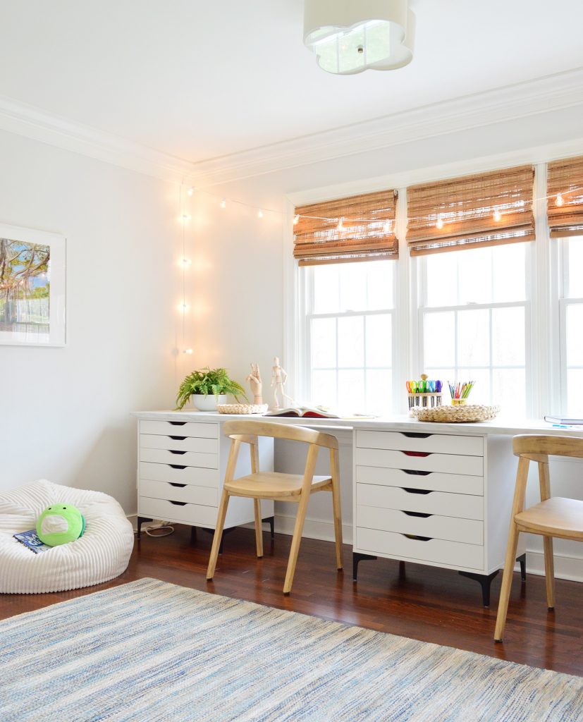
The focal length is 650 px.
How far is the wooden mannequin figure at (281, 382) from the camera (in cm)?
409.8
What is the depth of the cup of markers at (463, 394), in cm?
334.8
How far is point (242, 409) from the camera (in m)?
3.848
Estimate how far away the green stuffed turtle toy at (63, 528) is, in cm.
326.8
